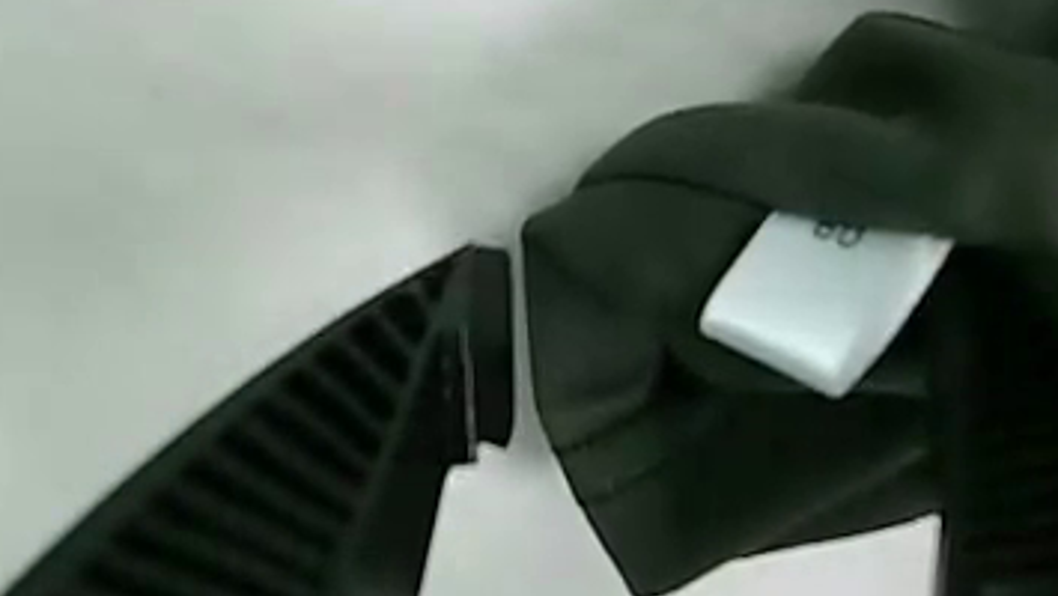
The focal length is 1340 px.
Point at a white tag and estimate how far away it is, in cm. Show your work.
Pixel: (818, 287)
Opposite edges: (743, 247), (901, 326)
Size in the image = sqrt((901 - 743)^2 + (326 - 247)^2) = 177 px
Real size: about 1.5 cm
Depth = focal length * real size / size in the image = 1340 * 1.5 / 177 = 11.4 cm
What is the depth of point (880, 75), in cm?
12.7
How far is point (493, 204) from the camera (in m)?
0.155
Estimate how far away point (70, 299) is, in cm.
16.1
